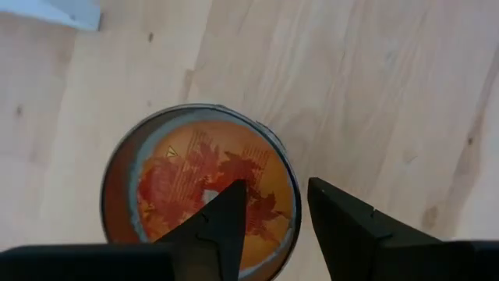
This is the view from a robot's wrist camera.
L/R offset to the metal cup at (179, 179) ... 4 cm left
